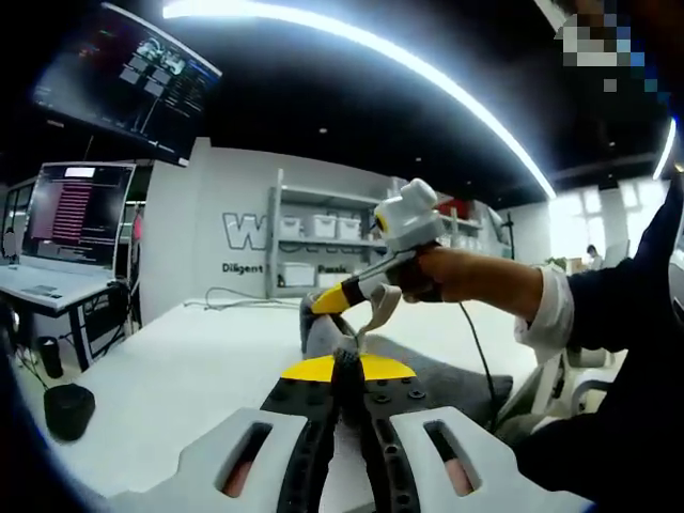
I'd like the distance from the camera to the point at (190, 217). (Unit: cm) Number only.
222.2
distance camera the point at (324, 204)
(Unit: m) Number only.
3.058
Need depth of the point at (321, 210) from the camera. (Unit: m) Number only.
3.159
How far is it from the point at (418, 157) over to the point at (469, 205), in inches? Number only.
91.4
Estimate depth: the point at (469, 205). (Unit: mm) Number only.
4721
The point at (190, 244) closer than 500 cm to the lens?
Yes.
